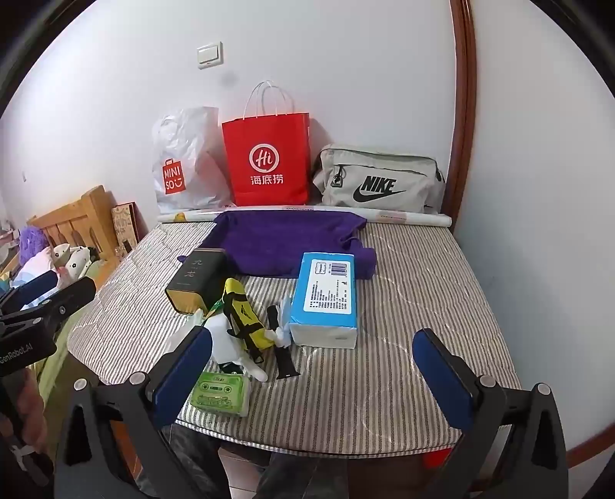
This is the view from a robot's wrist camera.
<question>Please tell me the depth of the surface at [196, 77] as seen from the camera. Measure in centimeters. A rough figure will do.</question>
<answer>53 centimeters.</answer>
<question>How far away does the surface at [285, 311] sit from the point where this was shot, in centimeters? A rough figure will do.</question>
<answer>35 centimeters.</answer>
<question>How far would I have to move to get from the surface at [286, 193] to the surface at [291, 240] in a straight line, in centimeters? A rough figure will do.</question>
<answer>19 centimeters.</answer>
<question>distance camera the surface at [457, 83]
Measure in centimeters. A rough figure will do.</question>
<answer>49 centimeters.</answer>
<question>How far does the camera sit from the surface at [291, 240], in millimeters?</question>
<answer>550 millimeters.</answer>
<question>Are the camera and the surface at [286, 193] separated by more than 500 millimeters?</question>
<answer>Yep.</answer>
